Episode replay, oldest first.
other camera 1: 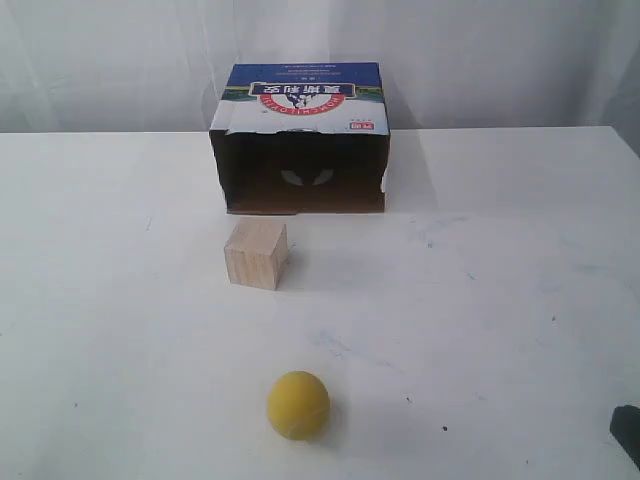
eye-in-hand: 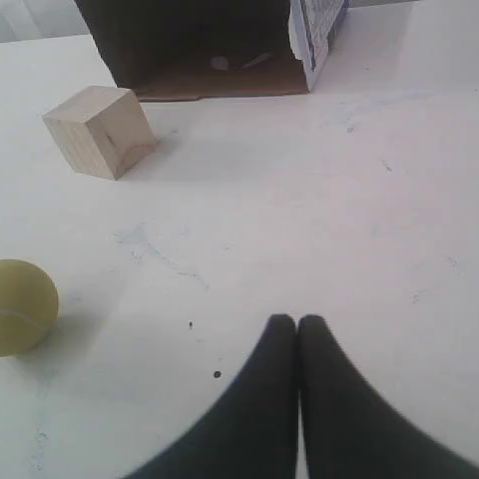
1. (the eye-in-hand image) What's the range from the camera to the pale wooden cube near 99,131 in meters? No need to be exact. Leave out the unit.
0.44
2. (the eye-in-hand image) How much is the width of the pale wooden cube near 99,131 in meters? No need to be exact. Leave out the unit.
0.09
